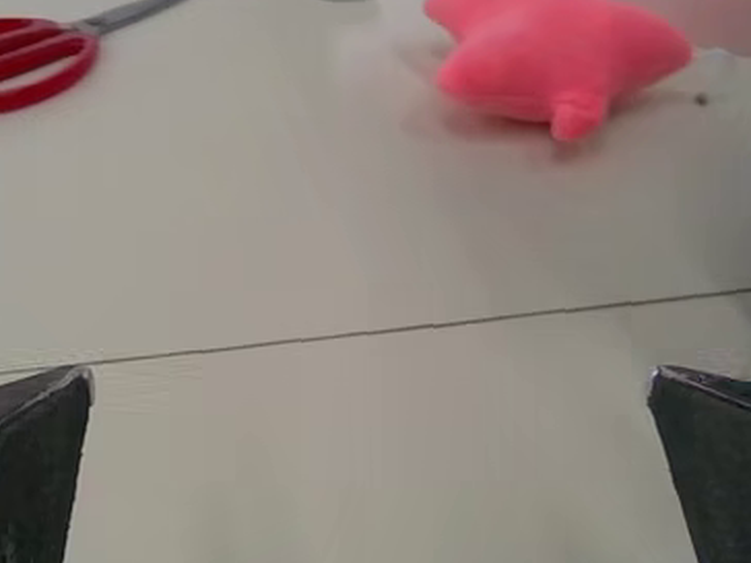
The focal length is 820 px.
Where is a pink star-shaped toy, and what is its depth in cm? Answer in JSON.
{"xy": [543, 50], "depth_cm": 31.9}
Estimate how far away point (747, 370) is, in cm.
23.1
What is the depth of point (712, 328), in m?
0.245
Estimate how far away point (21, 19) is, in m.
0.412
